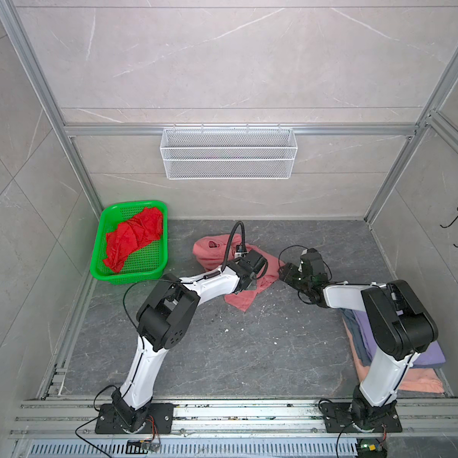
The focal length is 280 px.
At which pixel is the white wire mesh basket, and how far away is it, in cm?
(195, 156), 89.8 cm
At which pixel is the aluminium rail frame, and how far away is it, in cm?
(238, 422), 75.3 cm
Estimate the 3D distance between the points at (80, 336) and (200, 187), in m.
0.69
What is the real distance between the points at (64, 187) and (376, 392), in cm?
110.3
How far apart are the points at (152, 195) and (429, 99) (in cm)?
102.1
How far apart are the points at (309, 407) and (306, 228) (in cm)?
68.6
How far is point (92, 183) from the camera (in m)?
1.11
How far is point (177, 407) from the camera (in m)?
0.78
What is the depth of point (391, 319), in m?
0.51
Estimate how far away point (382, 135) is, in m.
0.97
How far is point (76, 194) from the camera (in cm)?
106.0
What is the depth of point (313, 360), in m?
0.85
